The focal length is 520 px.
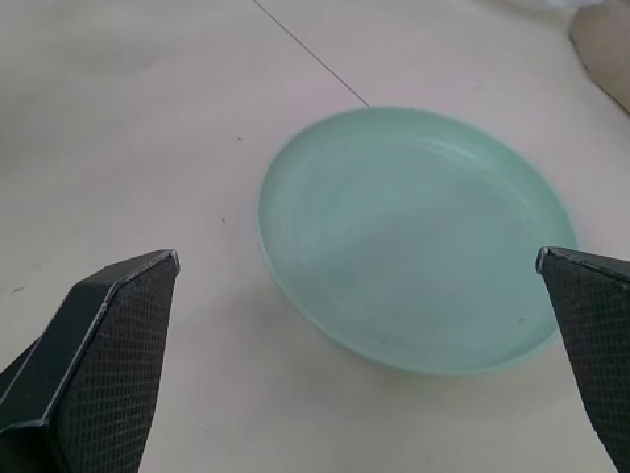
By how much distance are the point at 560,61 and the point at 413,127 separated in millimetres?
208

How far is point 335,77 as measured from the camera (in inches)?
16.58

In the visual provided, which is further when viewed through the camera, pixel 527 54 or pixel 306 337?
pixel 527 54

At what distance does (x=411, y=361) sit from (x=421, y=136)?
0.174m

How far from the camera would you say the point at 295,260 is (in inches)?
11.95

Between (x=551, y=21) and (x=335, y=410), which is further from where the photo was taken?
(x=551, y=21)

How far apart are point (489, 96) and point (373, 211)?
17.9cm

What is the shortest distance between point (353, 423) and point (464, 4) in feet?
1.404

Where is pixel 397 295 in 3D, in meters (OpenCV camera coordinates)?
(0.047, 0.034, 0.301)

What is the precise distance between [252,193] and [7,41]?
238 mm

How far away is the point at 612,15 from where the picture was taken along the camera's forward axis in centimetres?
47.0

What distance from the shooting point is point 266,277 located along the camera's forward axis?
0.961ft

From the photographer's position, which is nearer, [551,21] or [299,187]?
[299,187]

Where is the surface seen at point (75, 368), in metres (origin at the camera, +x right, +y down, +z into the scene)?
(-0.029, 0.016, 0.060)

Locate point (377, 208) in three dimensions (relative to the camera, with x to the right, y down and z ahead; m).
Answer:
(0.041, -0.018, 0.345)

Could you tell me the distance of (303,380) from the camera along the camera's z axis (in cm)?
26.1

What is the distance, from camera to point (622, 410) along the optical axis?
0.263 ft

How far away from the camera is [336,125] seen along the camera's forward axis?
357mm

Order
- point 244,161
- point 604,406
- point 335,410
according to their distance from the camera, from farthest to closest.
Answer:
point 244,161, point 335,410, point 604,406

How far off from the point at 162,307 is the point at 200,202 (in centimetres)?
23.6

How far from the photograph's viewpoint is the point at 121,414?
0.072 m

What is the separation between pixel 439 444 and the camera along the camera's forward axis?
25.1 centimetres

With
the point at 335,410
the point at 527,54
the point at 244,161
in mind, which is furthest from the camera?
the point at 527,54
